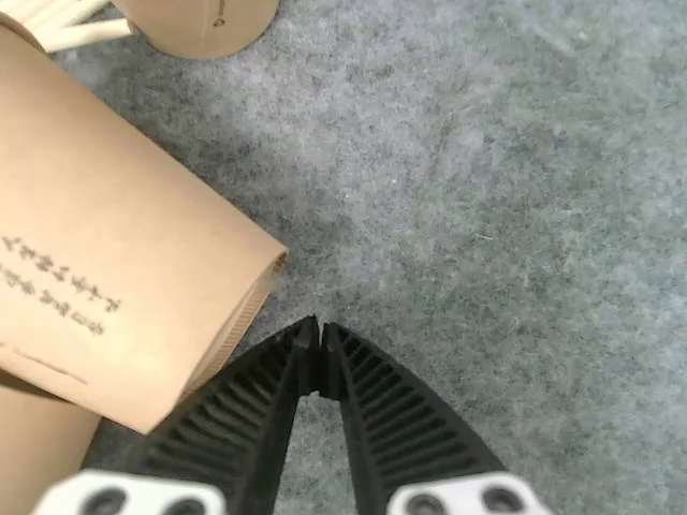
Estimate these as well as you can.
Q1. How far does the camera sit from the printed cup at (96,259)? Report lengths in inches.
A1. 3.6 inches

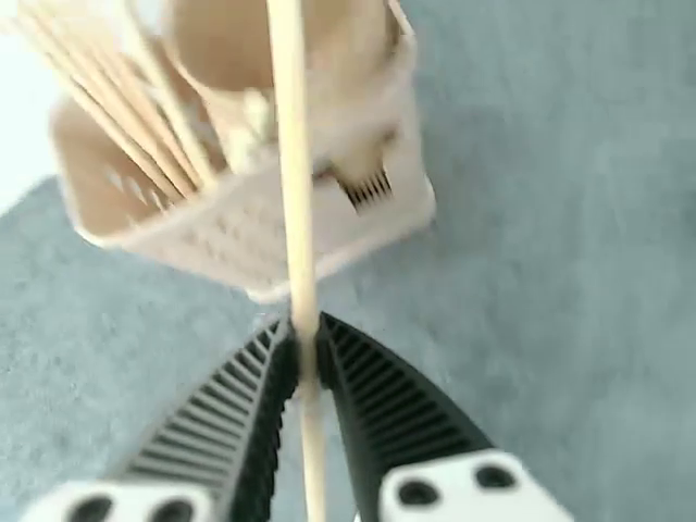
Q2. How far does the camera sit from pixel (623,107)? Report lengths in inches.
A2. 10.7 inches

